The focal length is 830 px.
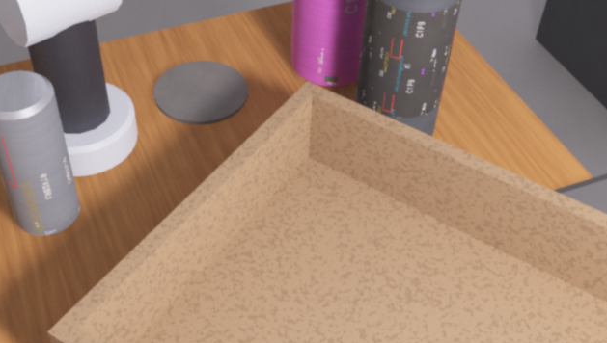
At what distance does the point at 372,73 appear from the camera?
2.309 ft

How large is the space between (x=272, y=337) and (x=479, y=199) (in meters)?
0.19

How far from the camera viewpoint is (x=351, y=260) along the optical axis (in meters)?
0.65

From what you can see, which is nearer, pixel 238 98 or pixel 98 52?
pixel 98 52

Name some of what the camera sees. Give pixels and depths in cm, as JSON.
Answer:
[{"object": "can", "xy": [30, 151], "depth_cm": 59.4}, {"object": "coaster", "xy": [201, 92], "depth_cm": 78.9}, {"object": "jar", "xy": [329, 9], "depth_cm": 73.7}]

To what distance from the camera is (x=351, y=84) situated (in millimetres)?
813

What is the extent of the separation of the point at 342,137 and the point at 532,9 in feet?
5.98

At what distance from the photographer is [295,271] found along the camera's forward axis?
2.115 ft

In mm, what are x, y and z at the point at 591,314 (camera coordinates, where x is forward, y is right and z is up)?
(628, 216, -108)

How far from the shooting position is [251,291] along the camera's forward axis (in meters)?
0.63

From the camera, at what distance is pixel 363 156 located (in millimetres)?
691

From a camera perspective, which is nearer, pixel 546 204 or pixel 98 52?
pixel 546 204

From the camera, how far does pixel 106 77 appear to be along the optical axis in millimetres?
806

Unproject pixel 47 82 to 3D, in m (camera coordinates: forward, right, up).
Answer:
(0.595, -0.185, 0.065)

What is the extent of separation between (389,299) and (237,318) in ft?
0.38

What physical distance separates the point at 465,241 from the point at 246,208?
179 mm

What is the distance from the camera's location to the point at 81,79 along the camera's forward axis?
0.66 metres

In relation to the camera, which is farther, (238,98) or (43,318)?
(238,98)
